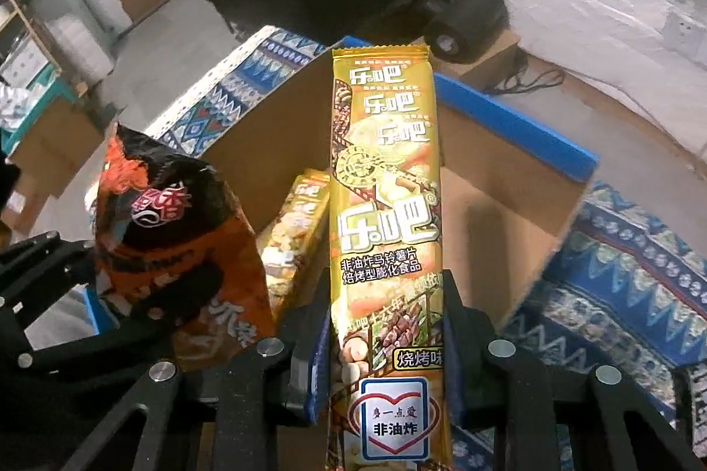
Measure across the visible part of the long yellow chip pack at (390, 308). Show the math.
Real span ≈ 3.2 cm
Edges: (329, 309), (443, 308)
Span in pixels = √((443 − 329)² + (309 − 308)²) = 114 px
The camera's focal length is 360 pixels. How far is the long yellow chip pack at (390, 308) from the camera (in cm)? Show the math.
Depth = focal length × real span ÷ span in pixels = 360 × 3.2 ÷ 114 = 10.1 cm
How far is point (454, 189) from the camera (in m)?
0.31
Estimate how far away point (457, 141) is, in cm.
27.7
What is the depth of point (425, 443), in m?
0.08
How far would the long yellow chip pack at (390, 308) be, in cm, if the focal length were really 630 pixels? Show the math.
Depth = focal length × real span ÷ span in pixels = 630 × 3.2 ÷ 114 = 17.7 cm
